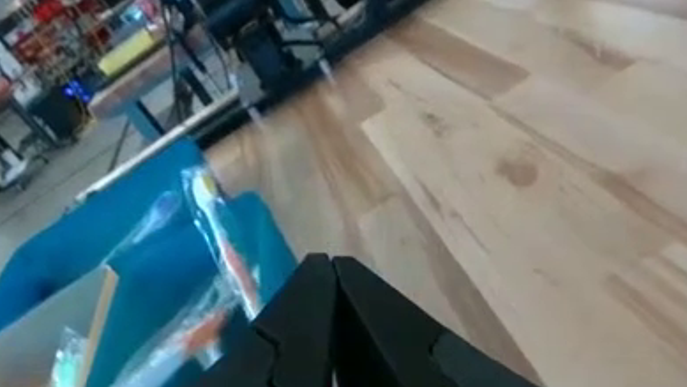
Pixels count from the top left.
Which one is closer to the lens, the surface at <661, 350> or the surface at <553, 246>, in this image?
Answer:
surface at <661, 350>
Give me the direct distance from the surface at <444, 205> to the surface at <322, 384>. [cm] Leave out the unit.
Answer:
33.8
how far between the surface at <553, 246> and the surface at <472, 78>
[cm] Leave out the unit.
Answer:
23.0
